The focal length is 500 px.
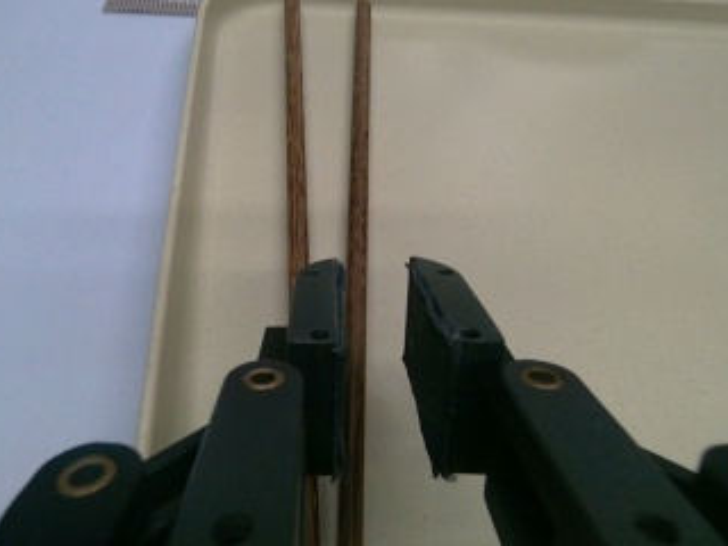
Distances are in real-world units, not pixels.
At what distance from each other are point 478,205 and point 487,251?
0.063 feet

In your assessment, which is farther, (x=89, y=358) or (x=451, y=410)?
(x=89, y=358)

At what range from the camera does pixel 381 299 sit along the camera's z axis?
135 mm

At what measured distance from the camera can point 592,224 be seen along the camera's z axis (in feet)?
0.570

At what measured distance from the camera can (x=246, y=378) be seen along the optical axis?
0.225 ft

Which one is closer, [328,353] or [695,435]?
[328,353]

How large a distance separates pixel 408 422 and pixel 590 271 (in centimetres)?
8.0

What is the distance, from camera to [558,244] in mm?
166

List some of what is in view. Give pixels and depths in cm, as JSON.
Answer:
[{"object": "chopsticks", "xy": [356, 149], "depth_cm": 17.7}]

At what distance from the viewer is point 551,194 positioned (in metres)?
0.179

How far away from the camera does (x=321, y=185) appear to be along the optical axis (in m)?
0.165

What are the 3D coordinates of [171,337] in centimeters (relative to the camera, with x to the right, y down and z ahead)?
(-4.8, 1.6, 11.9)

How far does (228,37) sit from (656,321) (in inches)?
7.58

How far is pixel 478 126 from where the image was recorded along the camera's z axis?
19.6cm

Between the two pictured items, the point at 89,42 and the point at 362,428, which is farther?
the point at 89,42

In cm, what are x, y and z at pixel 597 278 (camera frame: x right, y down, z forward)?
(7.2, 0.2, 16.0)

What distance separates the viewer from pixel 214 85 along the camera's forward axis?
186 mm

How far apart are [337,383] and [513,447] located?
26 millimetres
